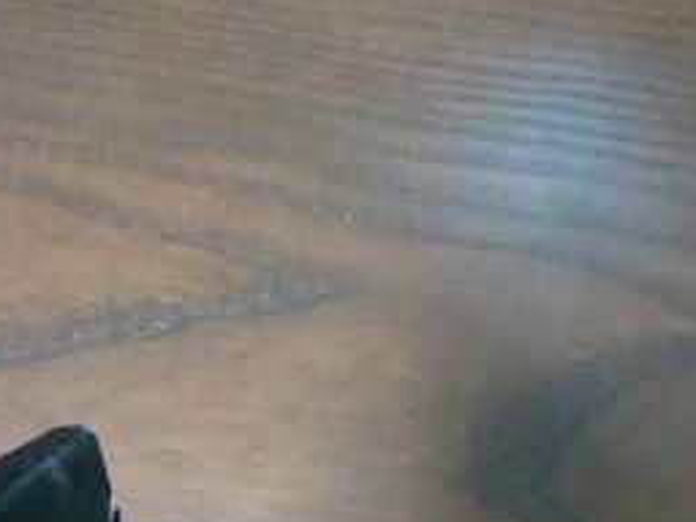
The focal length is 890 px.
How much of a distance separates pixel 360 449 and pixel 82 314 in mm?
67

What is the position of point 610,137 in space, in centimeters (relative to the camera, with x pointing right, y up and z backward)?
(6.2, 2.9, -20.1)

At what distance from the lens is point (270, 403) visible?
189 millimetres

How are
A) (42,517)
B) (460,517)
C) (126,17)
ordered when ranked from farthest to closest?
(126,17) > (460,517) > (42,517)

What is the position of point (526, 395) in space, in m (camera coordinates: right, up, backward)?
(0.037, -0.028, -0.182)

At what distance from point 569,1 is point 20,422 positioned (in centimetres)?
15.7

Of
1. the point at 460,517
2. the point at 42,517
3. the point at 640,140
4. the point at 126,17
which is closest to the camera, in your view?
the point at 42,517

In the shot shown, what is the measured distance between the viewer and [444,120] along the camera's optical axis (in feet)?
0.68

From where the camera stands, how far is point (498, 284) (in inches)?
7.53

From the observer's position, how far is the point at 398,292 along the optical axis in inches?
7.65

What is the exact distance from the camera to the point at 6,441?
0.20m

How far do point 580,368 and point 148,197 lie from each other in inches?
4.10

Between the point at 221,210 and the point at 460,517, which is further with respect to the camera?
the point at 221,210

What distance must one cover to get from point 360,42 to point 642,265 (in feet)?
0.29

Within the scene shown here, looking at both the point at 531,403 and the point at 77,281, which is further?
the point at 77,281

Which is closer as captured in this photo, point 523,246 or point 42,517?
point 42,517

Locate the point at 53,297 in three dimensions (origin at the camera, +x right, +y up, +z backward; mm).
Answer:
(-61, -7, -205)

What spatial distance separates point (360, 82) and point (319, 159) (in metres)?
0.02

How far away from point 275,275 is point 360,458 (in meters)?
0.04

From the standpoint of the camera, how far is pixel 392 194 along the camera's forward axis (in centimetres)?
20.3

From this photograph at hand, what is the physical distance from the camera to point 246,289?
200mm

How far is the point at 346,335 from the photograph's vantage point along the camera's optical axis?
0.19 meters

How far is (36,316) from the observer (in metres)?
0.20
